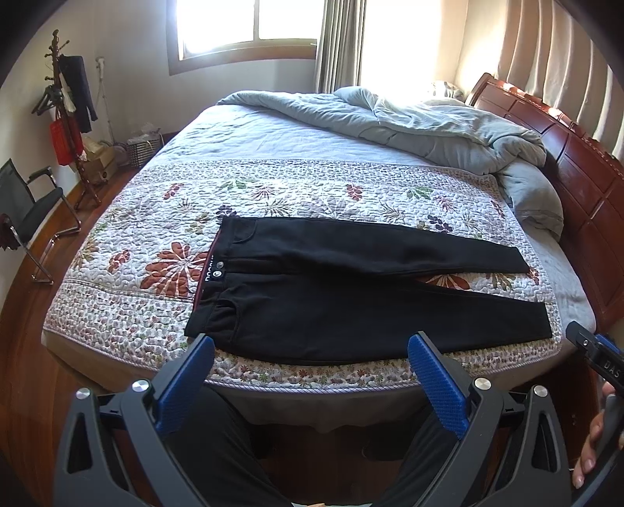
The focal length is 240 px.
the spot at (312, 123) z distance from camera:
111 cm
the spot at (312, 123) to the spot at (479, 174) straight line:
86 cm
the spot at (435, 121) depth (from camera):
82 cm
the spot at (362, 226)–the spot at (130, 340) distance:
59 cm
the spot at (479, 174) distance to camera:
77 cm
